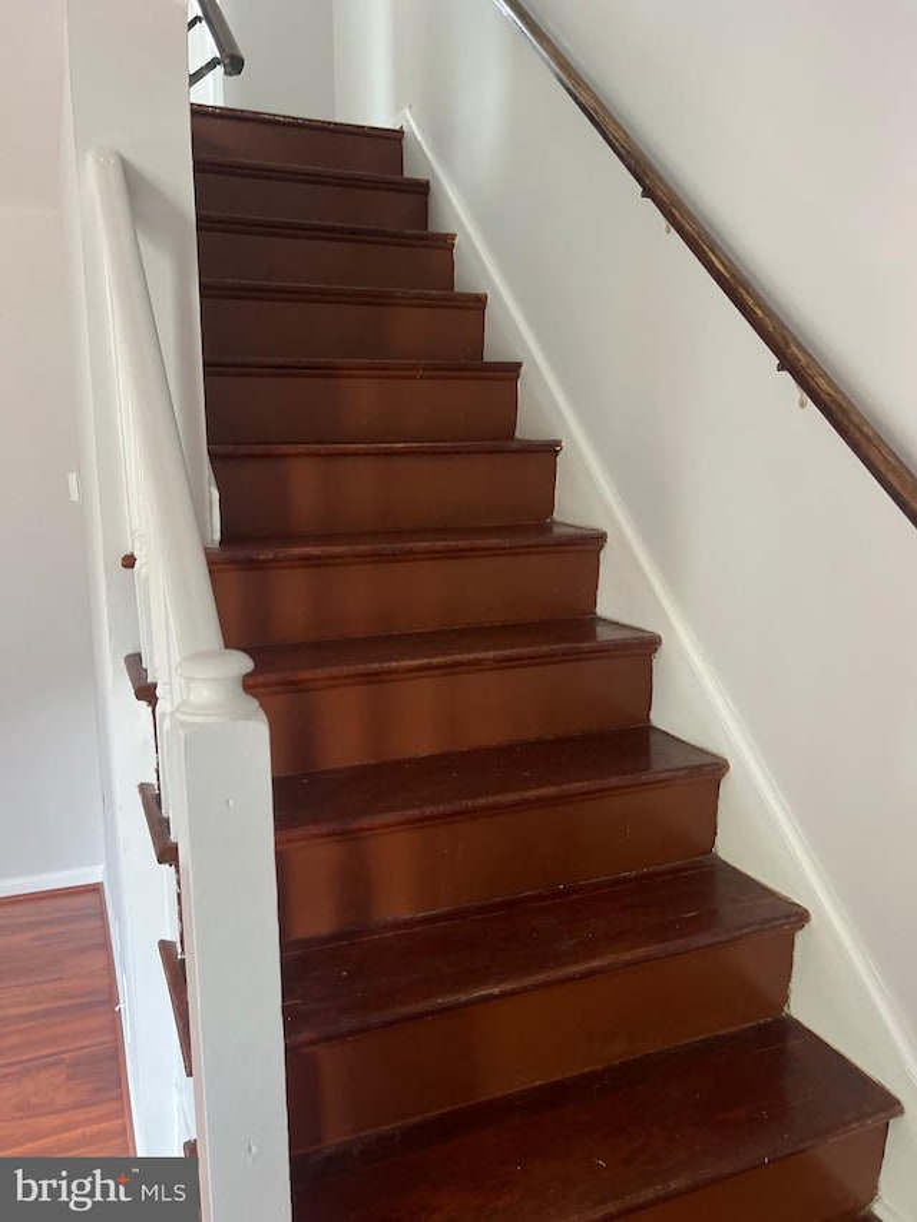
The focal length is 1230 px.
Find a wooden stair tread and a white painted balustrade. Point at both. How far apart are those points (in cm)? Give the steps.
Wooden stair tread: at (519, 949), depth ≈ 199.1 cm
White painted balustrade: at (201, 759), depth ≈ 142.6 cm
Offset across the image ≈ 54.6 cm
Depth offset = 199.1 - 142.6 = 56.5 cm
Distance = sqrt(offset across the image^2 + depth offset^2) = sqrt(54.6^2 + 56.5^2) = 78.6 cm
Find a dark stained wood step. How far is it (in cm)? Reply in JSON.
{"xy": [527, 996], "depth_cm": 193.7}
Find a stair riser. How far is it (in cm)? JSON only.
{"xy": [527, 1040], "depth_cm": 196.2}
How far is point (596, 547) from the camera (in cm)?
264.0
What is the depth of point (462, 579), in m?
2.508
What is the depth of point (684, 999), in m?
2.075
